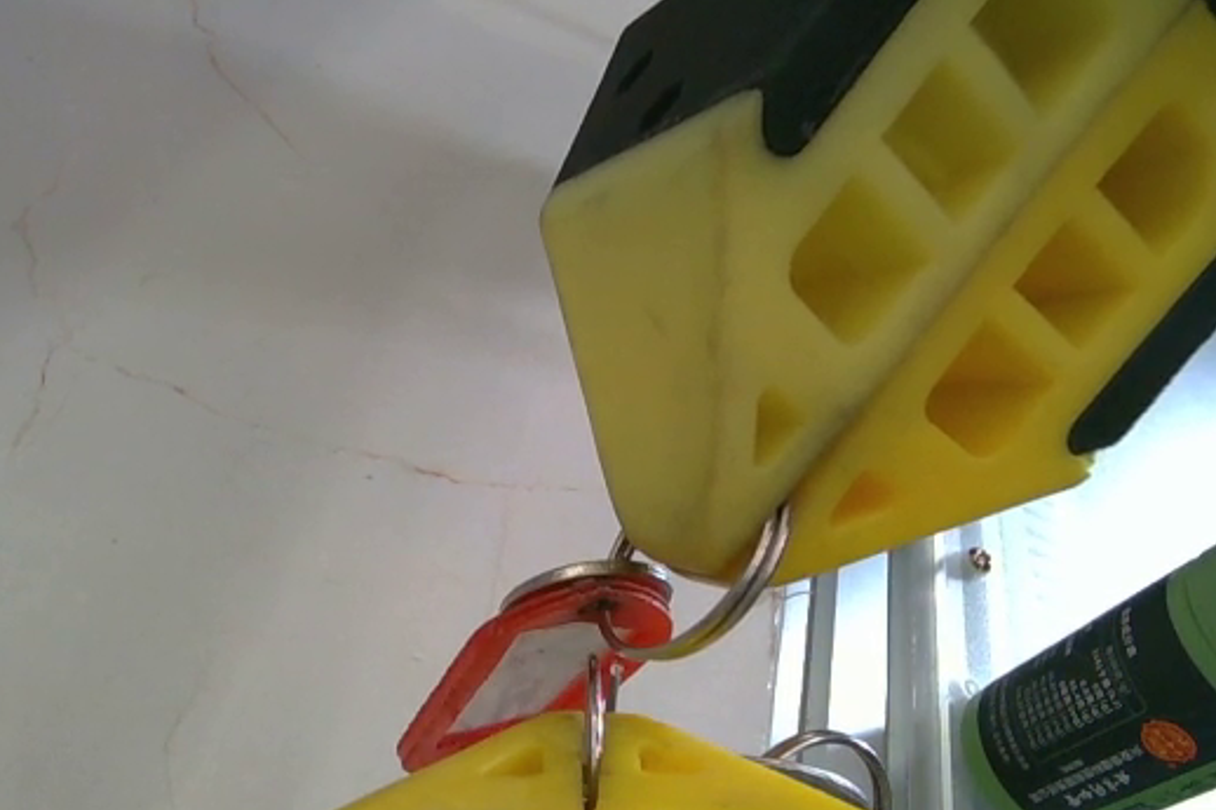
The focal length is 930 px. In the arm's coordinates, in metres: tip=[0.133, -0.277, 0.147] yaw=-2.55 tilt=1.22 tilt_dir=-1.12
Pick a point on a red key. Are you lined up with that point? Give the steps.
Red key: at (519, 686)
Where the gripper would land if lowered vertically: (594, 765)
Offset right in the picture ~ -0.007 m
Offset up in the picture ~ 0.012 m
Picture right, in the arm's axes = (cos(yaw), sin(yaw)) = (cos(-2.55), sin(-2.55)) = (-0.830, -0.558)
Picture up, in the arm's axes = (-sin(yaw), cos(yaw)) = (0.558, -0.830)
Move = offset right * picture right + offset up * picture up = -0.007 * (-0.830, -0.558) + 0.012 * (0.558, -0.830) = (0.013, -0.006) m
New position = tip + move = (0.133, -0.277) + (0.013, -0.006) = (0.146, -0.283) m
Length of the move = sqrt(0.013**2 + (-0.006)**2) = 0.014 m
Lined up (within 0.02 m)? 0.014 < 0.02, so yes
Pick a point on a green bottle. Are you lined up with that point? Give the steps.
Green bottle: at (1153, 682)
Where the gripper would land if lowered vertically: (594, 765)
Offset right in the picture ~ 0.172 m
Offset up in the picture ~ 0.069 m
Picture right, in the arm's axes = (cos(yaw), sin(yaw)) = (cos(-2.55), sin(-2.55)) = (-0.830, -0.558)
Picture up, in the arm's axes = (-sin(yaw), cos(yaw)) = (0.558, -0.830)
Move = offset right * picture right + offset up * picture up = 0.172 * (-0.830, -0.558) + 0.069 * (0.558, -0.830) = (-0.104, -0.153) m
New position = tip + move = (0.133, -0.277) + (-0.104, -0.153) = (0.029, -0.430) m
Length of the move = sqrt((-0.104)**2 + (-0.153)**2) = 0.185 m
Lined up (within 0.02 m)? 0.185 >= 0.02, so no
